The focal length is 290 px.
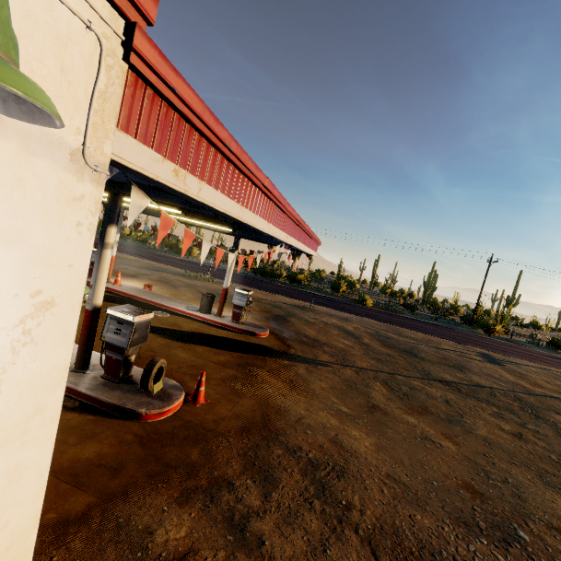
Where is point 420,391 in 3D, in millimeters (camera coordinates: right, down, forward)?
(5042, 3983, 10605)

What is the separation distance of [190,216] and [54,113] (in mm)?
9349

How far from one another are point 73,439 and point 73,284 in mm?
4258

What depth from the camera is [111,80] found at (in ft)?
5.91

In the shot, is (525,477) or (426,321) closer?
(525,477)

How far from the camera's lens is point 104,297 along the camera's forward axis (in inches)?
509

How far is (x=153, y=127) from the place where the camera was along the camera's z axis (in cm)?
225

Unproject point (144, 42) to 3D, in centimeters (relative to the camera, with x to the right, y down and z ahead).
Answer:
(-86, -149, 185)

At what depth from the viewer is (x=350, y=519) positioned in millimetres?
4510

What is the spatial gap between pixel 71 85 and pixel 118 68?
1.22ft

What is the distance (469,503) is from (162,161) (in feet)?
24.5

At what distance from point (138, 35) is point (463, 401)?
507 inches

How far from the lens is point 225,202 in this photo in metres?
3.69

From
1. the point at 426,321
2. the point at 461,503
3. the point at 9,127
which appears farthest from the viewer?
the point at 426,321

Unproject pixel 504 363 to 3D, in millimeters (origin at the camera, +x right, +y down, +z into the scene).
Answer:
(13685, 5075, 17997)

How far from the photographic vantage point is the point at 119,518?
3692mm

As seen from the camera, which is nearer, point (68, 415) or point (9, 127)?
point (9, 127)

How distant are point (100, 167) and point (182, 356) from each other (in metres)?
7.92

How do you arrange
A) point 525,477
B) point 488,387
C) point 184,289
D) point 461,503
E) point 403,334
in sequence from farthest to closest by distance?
point 403,334
point 184,289
point 488,387
point 525,477
point 461,503

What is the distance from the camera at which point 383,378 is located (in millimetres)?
11161

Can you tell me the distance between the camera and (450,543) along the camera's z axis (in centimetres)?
450

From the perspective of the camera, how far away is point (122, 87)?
189cm

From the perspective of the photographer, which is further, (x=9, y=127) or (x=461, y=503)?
(x=461, y=503)
